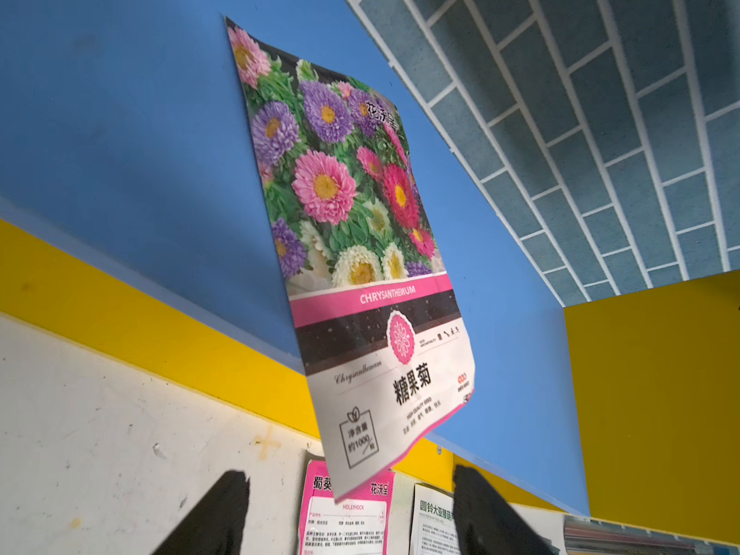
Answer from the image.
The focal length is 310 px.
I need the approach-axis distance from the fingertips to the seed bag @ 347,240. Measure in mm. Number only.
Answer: 71
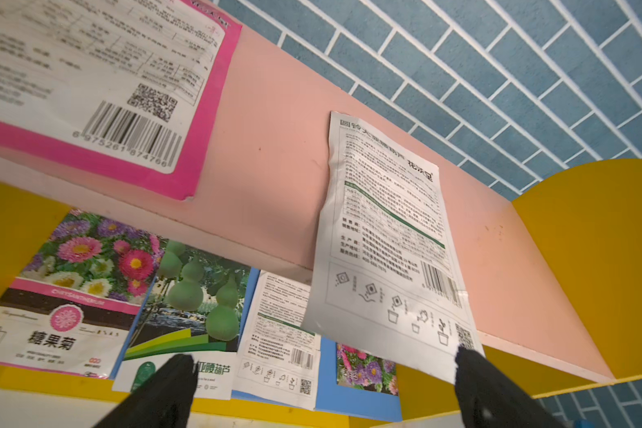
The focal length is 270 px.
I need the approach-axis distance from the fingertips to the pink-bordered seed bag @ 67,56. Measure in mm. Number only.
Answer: 71
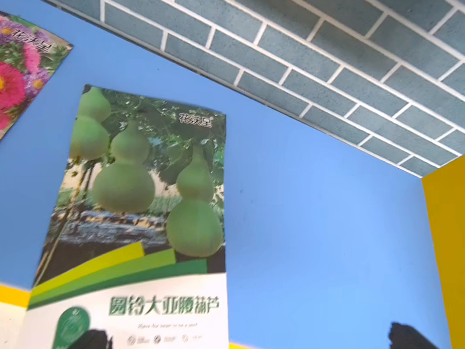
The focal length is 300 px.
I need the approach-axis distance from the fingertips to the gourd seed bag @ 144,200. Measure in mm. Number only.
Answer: 112
